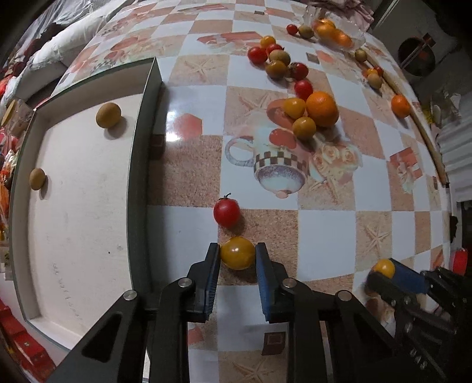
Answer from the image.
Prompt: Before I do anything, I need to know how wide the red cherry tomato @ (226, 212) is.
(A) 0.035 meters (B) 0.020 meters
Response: B

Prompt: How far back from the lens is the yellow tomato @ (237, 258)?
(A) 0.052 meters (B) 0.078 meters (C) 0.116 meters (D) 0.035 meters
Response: C

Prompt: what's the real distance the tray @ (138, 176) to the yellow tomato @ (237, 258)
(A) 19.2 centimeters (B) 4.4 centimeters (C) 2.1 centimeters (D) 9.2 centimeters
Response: D

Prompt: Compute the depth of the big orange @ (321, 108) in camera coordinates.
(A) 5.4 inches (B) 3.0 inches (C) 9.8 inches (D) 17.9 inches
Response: A

